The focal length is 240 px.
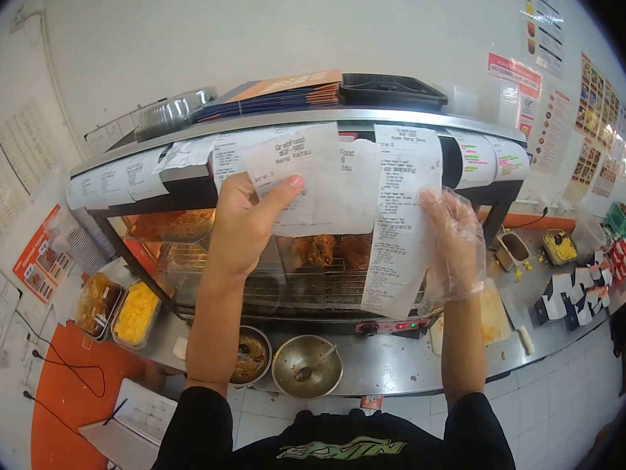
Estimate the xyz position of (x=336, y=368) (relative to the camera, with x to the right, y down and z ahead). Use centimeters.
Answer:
(7.8, 39.7, 64.1)

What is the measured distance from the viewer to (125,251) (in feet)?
1.559

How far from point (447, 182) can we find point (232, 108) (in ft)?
1.019

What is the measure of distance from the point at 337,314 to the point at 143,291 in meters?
0.764

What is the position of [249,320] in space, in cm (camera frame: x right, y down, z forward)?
(-19.8, 27.1, 70.9)

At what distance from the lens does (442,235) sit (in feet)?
0.755

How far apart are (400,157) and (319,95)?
13.8 centimetres

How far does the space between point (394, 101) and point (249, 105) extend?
0.674ft

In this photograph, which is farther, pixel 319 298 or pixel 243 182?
pixel 319 298

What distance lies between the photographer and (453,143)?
0.254 m

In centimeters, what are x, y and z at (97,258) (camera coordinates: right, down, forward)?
(-107.8, 11.6, 84.3)

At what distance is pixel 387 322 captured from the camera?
2.162 feet

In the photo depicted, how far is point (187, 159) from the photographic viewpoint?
0.252 metres

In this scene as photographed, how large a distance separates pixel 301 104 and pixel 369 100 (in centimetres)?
10.0

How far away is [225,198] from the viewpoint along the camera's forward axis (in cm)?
19.1

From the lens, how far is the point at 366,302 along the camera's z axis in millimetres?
349

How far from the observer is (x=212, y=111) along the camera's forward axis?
0.982 feet

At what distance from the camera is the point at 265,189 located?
0.204 metres

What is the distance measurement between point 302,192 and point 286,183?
0.86 inches
